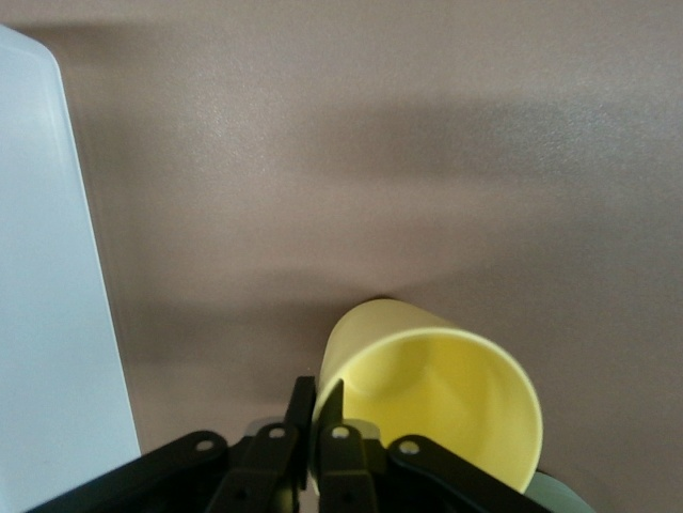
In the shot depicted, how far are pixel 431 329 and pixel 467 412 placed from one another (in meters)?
0.068

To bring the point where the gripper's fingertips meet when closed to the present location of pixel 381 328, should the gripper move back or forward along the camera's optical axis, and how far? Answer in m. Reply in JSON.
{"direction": "back", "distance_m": 0.024}

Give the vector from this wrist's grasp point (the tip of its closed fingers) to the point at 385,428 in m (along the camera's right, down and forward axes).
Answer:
(0.030, 0.017, 0.032)

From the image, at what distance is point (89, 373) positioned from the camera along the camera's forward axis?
0.220m

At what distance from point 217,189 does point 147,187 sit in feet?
0.107

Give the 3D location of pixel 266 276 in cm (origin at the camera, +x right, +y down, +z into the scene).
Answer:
(-3.9, 0.7, 20.3)

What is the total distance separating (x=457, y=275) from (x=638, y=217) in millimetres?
88

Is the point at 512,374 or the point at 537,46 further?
the point at 537,46

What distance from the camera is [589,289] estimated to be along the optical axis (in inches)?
8.00

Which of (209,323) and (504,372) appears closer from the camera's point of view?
(504,372)

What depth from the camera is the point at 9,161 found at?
188 millimetres

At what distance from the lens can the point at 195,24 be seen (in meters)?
0.171

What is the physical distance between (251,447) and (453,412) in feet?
0.346

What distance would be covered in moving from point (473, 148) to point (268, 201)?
0.096 m

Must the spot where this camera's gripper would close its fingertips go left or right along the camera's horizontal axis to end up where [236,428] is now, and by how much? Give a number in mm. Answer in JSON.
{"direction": "left", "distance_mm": 50}

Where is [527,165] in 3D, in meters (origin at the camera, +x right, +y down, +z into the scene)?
(0.083, -0.043, 0.186)

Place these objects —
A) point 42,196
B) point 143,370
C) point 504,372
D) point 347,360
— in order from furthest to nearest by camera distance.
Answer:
1. point 143,370
2. point 42,196
3. point 504,372
4. point 347,360

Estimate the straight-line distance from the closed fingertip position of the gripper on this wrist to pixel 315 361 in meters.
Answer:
0.053

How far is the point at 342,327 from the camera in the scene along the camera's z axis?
0.188m

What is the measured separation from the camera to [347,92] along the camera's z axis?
0.178 meters

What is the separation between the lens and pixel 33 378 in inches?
8.71

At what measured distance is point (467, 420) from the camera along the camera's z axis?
17.4 cm

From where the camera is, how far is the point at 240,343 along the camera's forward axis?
21.4cm

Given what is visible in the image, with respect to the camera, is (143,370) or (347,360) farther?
(143,370)

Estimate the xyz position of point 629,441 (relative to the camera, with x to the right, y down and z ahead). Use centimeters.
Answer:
(15.8, 10.1, 22.9)

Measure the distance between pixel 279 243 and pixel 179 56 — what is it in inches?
3.58

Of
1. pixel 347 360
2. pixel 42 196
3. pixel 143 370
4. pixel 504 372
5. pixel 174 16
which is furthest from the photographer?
pixel 143 370
